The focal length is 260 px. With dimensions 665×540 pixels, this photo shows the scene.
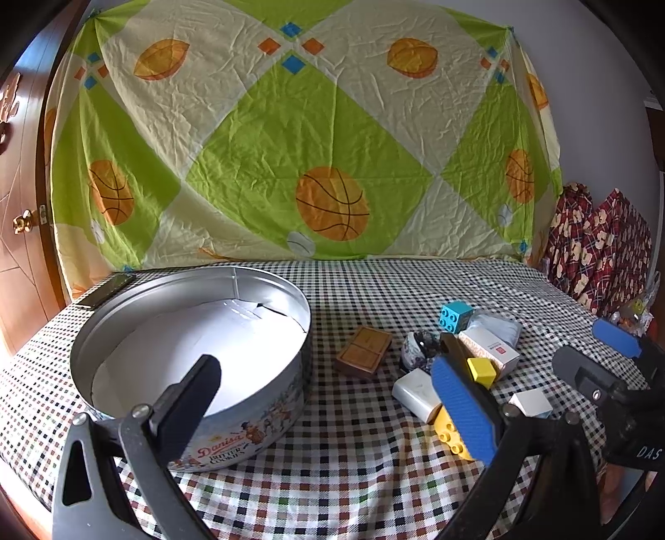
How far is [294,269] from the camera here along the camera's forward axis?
20.26 inches

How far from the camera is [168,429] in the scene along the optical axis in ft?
0.195

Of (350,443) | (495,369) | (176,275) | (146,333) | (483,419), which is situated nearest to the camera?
(483,419)

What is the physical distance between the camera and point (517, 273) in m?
0.508

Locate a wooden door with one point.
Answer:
(21, 249)

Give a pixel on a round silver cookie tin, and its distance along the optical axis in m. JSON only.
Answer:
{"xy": [266, 420], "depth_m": 0.155}

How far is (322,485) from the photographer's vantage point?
0.451 ft

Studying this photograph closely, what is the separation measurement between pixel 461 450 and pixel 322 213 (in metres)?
0.466

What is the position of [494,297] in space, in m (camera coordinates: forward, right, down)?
(0.416, 0.331, 0.026)

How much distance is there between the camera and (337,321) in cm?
34.5

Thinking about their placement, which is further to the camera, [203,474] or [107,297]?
[107,297]

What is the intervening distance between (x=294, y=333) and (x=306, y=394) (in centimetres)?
9.2

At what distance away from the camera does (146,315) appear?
0.295 m

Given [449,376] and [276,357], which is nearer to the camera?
[449,376]

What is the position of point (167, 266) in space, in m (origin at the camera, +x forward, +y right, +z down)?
(0.499, -0.360, -0.041)

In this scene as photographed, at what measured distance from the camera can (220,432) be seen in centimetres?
12.9

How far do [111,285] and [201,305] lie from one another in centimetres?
29.3

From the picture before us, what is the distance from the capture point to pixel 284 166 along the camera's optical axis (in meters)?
0.453

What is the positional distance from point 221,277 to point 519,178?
2.518 feet
